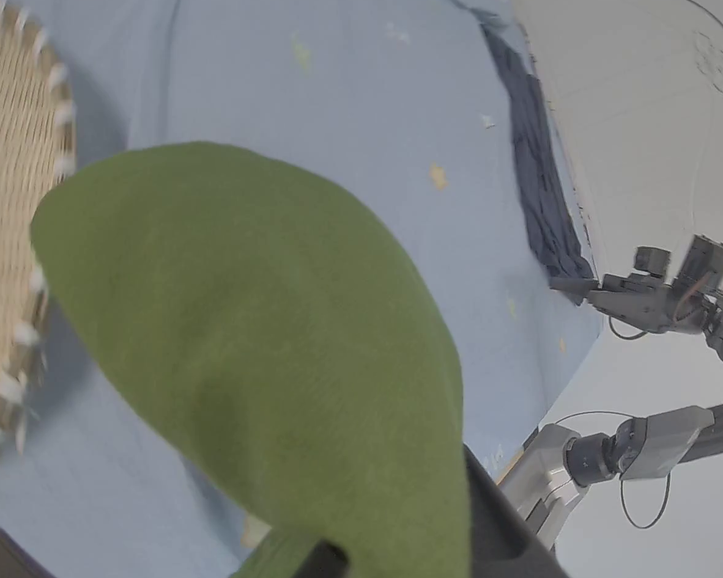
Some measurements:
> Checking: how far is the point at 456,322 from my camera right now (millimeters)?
Around 380 millimeters.
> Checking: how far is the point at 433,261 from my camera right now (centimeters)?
Around 37.2 centimeters.
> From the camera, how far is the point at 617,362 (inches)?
Around 32.8 inches.
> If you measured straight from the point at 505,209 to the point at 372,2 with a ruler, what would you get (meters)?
Around 0.404 meters.
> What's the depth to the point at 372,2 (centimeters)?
Around 37.3 centimeters.
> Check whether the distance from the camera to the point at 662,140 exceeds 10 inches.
Yes.
